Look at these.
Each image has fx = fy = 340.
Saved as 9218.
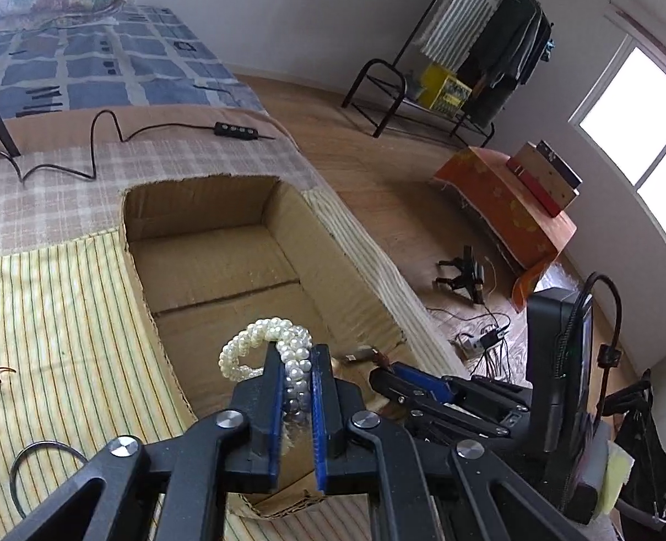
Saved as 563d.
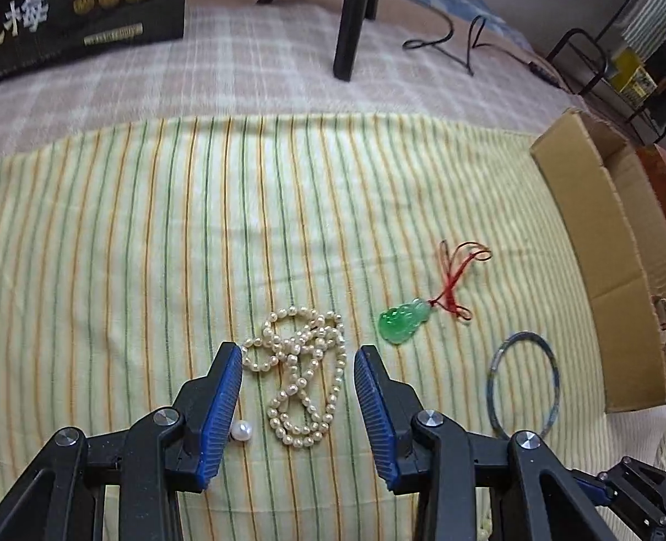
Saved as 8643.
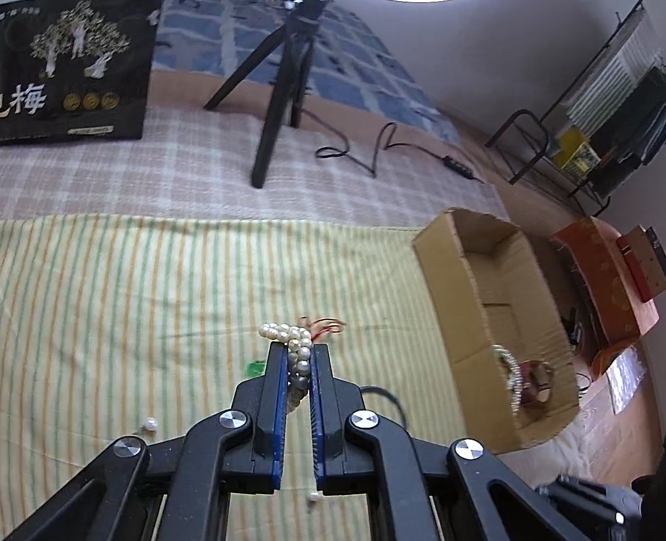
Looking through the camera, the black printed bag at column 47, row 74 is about 18 cm away.
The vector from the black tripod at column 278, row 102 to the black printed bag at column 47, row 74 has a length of 23 cm.
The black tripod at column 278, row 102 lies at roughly 29 cm from the camera.
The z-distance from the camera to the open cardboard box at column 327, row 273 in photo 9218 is 31 cm.
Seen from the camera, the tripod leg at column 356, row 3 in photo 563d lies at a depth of 20 cm.
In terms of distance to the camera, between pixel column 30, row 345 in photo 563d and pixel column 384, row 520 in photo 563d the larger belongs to pixel column 384, row 520 in photo 563d.
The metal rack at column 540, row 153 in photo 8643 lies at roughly 152 cm from the camera.
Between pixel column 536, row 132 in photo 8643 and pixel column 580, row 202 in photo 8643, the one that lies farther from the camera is pixel column 580, row 202 in photo 8643.
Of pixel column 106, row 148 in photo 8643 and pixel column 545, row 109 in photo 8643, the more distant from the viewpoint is pixel column 545, row 109 in photo 8643.
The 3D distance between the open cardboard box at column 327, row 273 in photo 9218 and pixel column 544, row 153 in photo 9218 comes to 180 cm.
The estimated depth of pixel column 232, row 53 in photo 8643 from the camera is 49 cm.
